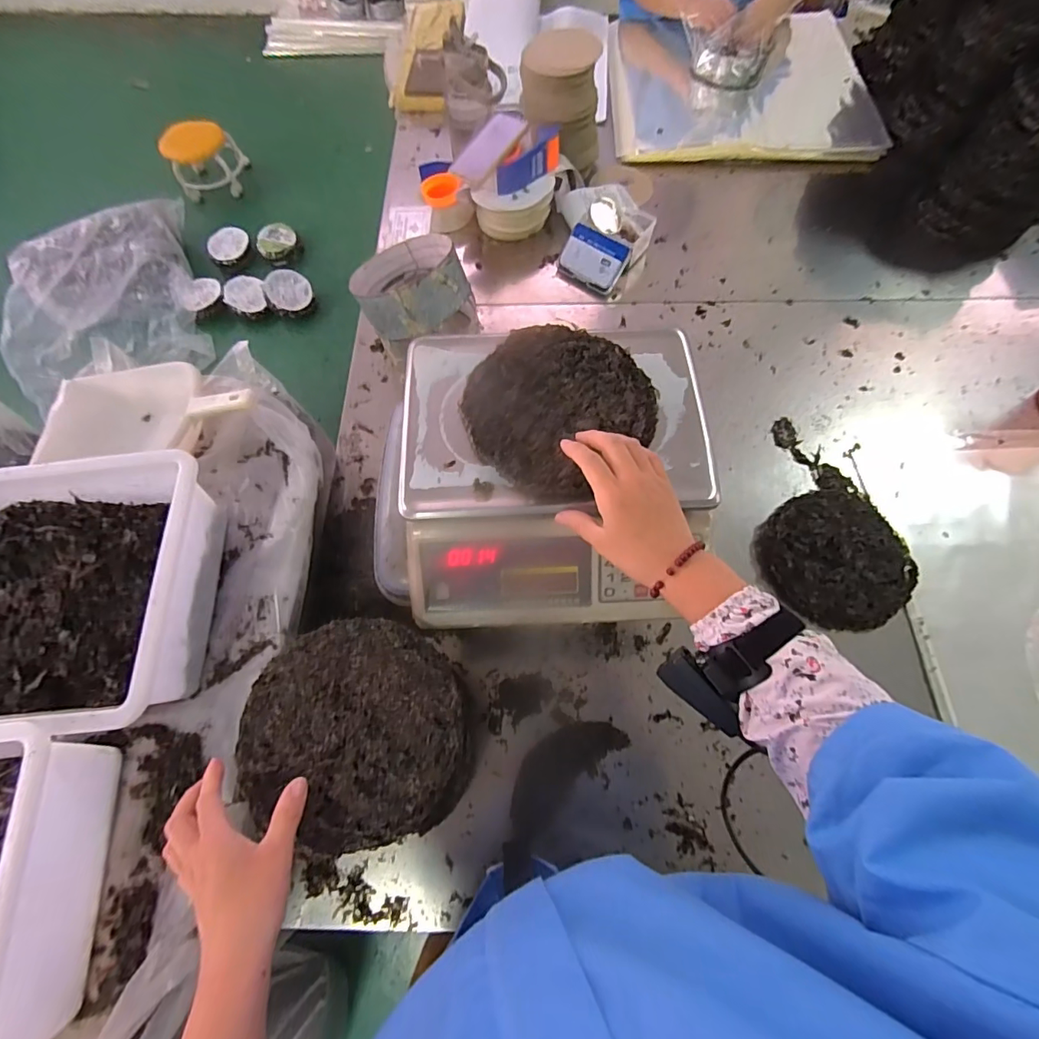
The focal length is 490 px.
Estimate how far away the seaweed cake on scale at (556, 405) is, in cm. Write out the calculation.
Endpoints: (498, 473), (625, 348)
Actual size ~ 18.9 cm
Size in the image = sqrt((625 - 498)**2 + (473 - 348)**2) = 178 px
Depth = focal length * actual size / size in the image = 490 * 18.9 / 178 = 52.0 cm
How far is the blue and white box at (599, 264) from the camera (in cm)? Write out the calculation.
Endpoints: (565, 242), (625, 272)
Actual size ~ 13.0 cm
Size in the image = sqrt((625 - 565)**2 + (272 - 242)**2) = 67 px
Depth = focal length * actual size / size in the image = 490 * 13.0 / 67 = 95.1 cm
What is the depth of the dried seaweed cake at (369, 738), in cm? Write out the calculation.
Endpoints: (235, 749), (475, 749)
Actual size ~ 23.0 cm
Size in the image = 475 - 235 = 240 px
Depth = focal length * actual size / size in the image = 490 * 23.0 / 240 = 47.0 cm
